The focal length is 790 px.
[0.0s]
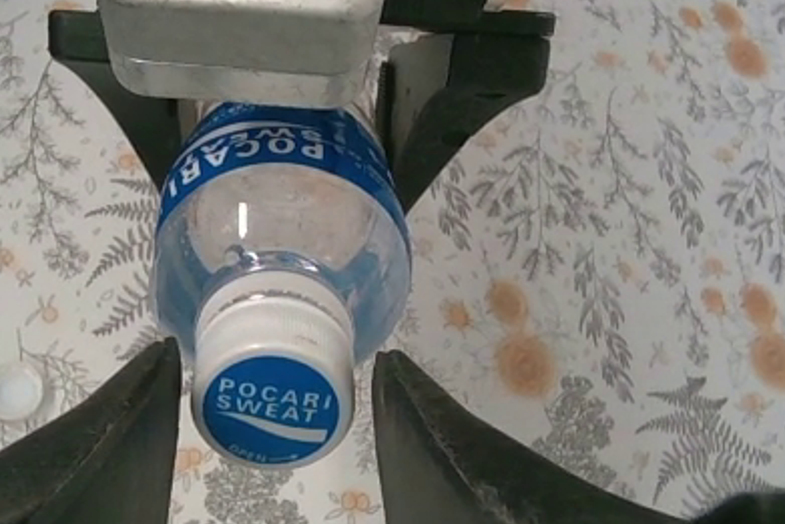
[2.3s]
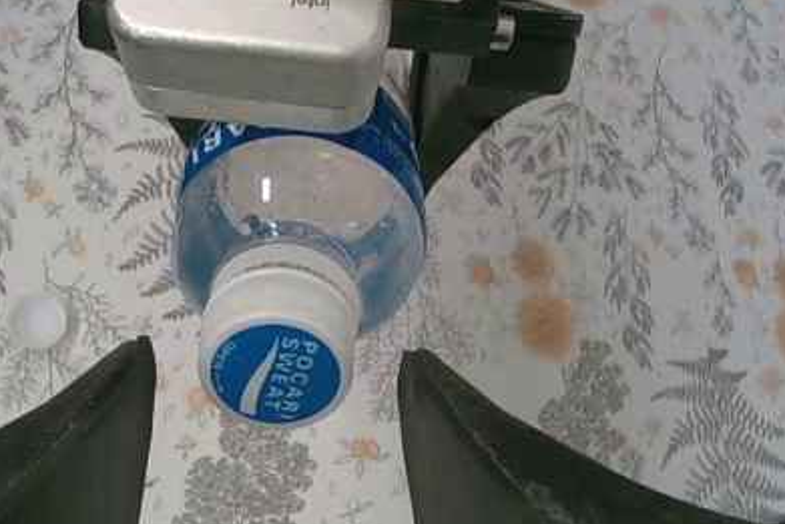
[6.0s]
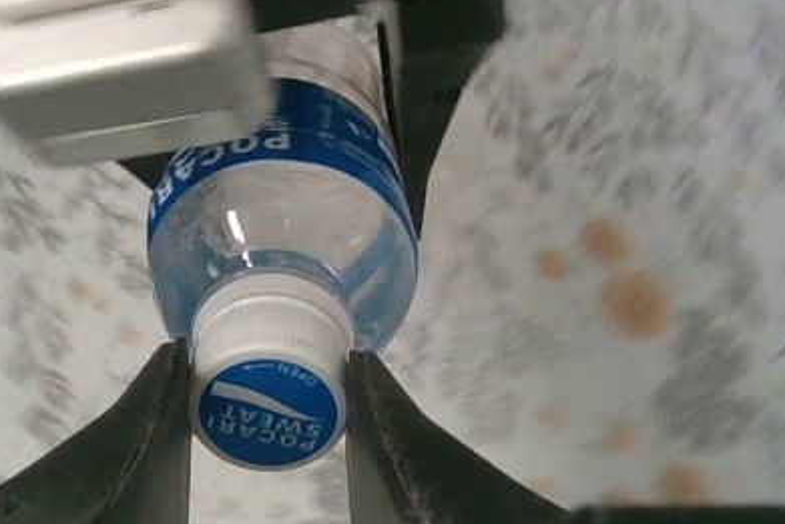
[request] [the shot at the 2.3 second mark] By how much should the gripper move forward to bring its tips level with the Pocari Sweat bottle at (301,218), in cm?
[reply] Roughly 3.6 cm
